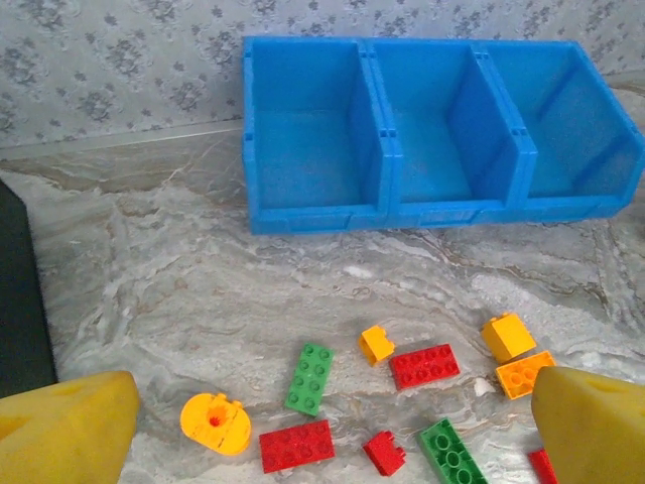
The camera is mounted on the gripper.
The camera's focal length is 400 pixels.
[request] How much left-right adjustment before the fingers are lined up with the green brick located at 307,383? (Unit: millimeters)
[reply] Left 23 millimeters
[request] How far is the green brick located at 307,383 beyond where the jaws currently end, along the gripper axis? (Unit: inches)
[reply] 8.4 inches
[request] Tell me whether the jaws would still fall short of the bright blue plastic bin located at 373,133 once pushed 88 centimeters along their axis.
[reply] No
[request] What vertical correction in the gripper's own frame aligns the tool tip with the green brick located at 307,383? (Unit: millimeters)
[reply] Down 214 millimeters
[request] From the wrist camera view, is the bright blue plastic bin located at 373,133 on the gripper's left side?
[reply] No
